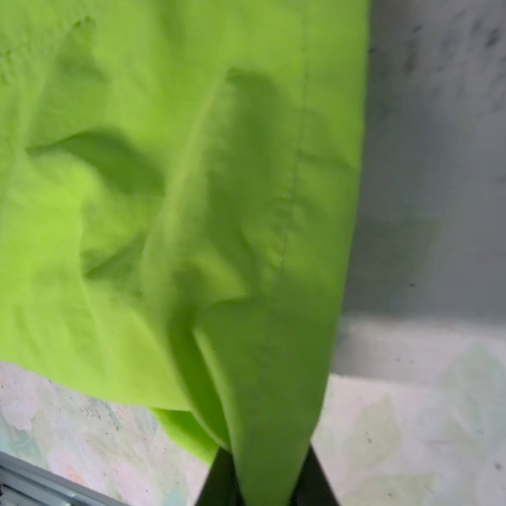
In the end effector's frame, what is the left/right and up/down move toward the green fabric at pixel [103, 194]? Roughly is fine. left by 67 mm and up by 57 mm
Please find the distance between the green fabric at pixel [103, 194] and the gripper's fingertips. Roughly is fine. 109 mm
